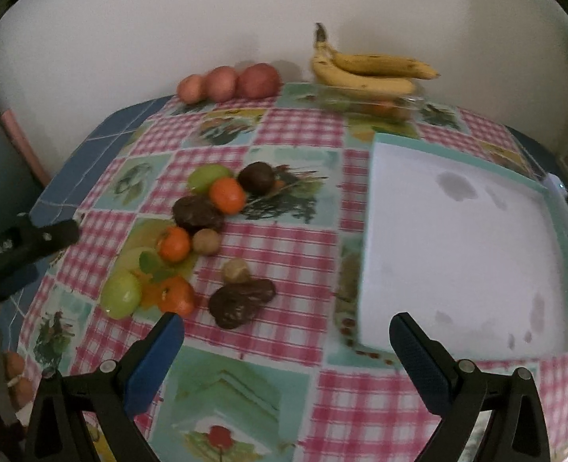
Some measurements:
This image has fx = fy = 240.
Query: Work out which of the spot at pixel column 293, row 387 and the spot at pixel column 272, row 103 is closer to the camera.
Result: The spot at pixel column 293, row 387 is in front.
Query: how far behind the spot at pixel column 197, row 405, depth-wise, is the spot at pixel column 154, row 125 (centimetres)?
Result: That's about 26.6 cm.
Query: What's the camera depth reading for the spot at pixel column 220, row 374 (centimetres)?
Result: It's roughly 16.2 cm from the lens.
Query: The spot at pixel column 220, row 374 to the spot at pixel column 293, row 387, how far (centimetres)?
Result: It comes to 5.8 cm.
